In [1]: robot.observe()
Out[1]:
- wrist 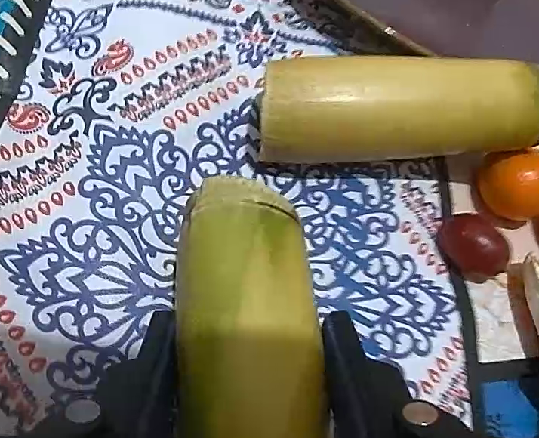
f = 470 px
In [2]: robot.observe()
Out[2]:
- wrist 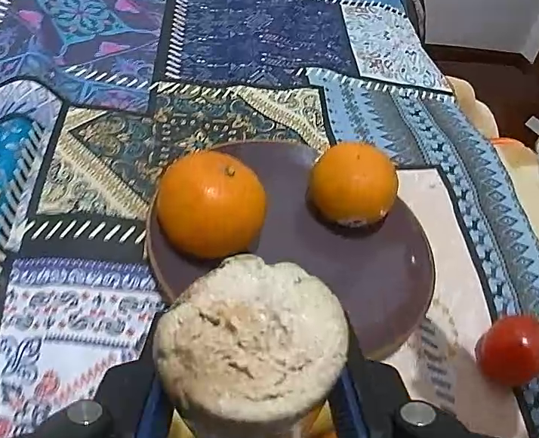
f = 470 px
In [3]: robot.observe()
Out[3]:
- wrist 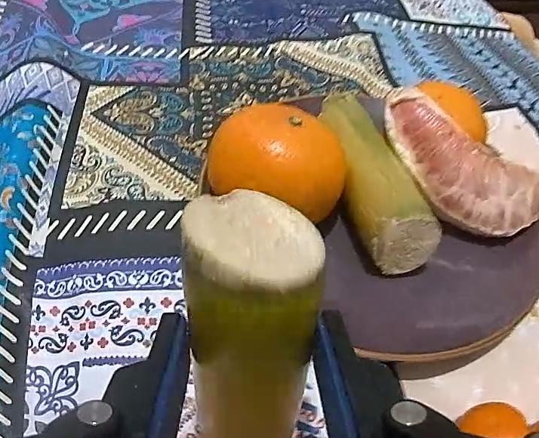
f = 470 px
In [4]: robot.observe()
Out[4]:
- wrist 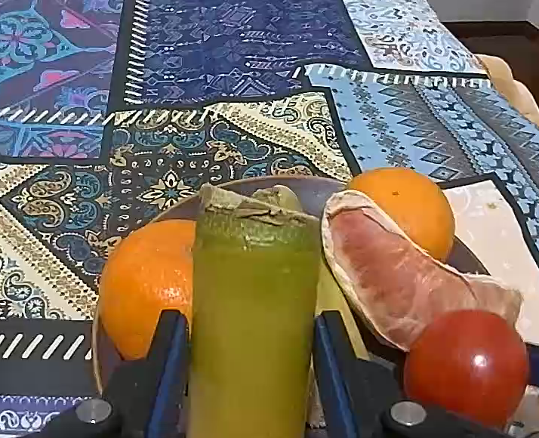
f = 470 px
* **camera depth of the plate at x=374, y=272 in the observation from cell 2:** 31 cm
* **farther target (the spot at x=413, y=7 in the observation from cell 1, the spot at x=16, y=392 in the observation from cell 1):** The spot at x=413, y=7 in the observation from cell 1
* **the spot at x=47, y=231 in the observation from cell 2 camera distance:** 28 cm
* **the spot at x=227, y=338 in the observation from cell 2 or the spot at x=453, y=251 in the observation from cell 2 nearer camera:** The spot at x=227, y=338 in the observation from cell 2
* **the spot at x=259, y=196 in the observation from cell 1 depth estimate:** 12 cm
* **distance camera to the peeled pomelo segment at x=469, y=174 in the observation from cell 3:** 23 cm
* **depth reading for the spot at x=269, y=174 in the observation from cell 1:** 16 cm
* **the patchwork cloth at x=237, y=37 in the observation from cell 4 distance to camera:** 38 cm
